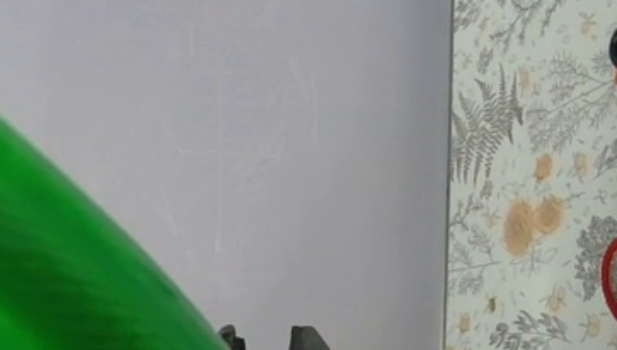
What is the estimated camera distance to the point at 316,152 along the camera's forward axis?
79.5cm

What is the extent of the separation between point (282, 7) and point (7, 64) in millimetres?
286

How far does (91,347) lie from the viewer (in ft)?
0.195

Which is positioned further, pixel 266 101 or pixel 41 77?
pixel 266 101

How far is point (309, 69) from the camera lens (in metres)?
0.804

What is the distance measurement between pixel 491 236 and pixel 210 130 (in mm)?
301

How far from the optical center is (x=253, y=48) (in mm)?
788

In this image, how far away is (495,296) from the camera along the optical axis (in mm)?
634

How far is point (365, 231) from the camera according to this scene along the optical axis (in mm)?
801

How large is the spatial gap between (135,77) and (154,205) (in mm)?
130

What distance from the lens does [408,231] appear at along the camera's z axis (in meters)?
0.816

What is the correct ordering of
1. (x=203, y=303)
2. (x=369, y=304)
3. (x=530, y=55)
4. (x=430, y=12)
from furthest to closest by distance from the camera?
(x=430, y=12) → (x=369, y=304) → (x=203, y=303) → (x=530, y=55)

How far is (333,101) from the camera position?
0.808 meters

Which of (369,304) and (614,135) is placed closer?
(614,135)

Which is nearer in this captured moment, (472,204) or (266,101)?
(472,204)

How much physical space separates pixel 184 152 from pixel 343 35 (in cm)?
21.8

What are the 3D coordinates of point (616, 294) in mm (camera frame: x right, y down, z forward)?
(205, 80, 495)

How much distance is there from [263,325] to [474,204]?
24.7 centimetres

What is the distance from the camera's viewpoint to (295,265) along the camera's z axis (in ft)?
2.535

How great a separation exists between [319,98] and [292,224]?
5.46 inches

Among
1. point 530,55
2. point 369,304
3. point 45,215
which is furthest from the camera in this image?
point 369,304

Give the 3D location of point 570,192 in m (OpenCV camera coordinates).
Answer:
(0.191, 0.013, 0.551)

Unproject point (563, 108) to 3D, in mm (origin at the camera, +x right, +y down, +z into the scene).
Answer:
(191, -49, 572)
